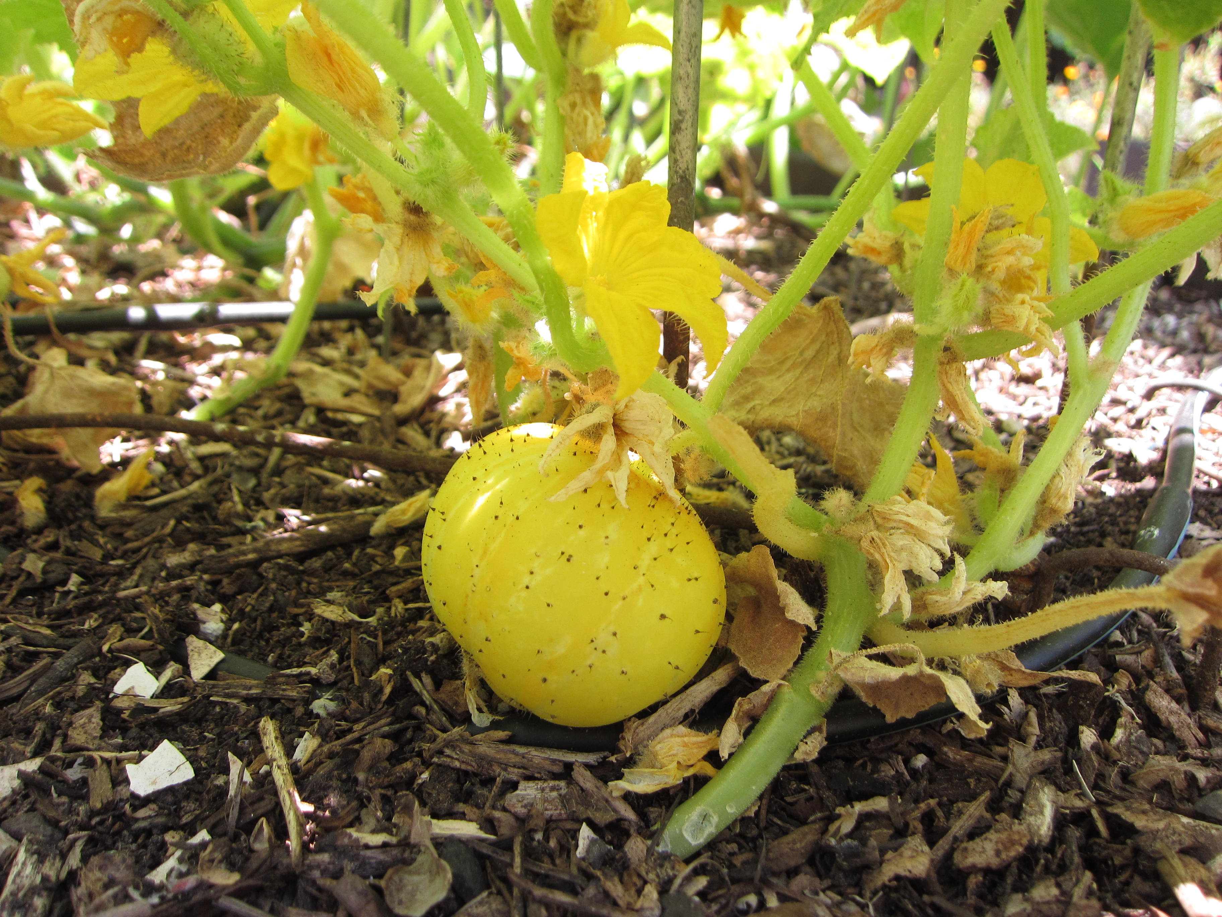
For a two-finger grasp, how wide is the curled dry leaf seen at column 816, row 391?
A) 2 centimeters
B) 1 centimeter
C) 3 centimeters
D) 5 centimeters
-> D
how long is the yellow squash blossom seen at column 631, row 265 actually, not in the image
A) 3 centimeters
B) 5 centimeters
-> B
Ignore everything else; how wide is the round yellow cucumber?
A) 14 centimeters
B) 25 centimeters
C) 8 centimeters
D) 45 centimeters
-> C
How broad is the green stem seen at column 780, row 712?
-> 1 centimeter
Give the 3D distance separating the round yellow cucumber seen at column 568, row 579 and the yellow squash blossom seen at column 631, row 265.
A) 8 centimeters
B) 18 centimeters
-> A
